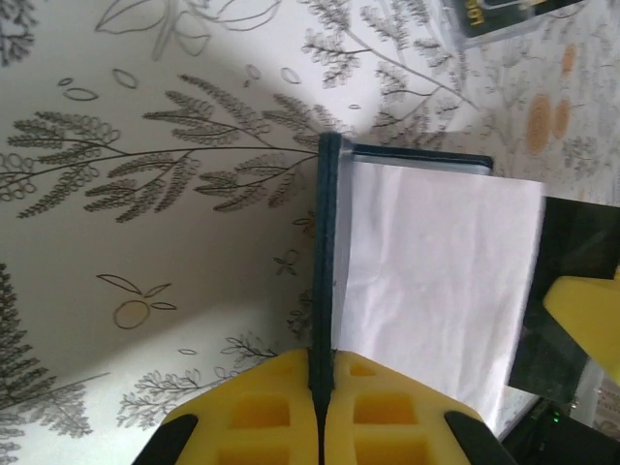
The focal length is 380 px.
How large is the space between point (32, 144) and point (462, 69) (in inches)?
6.70

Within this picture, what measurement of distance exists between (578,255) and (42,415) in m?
0.18

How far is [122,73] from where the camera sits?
0.09 meters

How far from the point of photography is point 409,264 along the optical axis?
0.13 m

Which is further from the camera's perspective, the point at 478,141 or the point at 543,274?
the point at 478,141

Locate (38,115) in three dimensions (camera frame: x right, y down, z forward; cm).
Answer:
(-5.7, -2.4, 7.7)

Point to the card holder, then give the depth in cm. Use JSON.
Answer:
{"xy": [330, 252], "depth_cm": 7.9}

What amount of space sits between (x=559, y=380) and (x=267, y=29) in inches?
7.04

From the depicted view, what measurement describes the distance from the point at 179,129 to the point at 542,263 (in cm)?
14.7

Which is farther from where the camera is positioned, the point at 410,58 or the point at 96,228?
the point at 410,58

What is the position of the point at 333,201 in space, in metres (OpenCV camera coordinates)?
(0.004, -0.007, 0.079)

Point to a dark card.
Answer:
(499, 12)

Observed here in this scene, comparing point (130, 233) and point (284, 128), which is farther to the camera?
point (284, 128)

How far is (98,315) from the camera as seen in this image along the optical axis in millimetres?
93

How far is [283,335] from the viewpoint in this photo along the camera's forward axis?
5.29 inches

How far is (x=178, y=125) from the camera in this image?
0.10m

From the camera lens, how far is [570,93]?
26.8cm

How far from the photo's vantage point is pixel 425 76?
158 mm

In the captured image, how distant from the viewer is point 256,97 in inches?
4.29
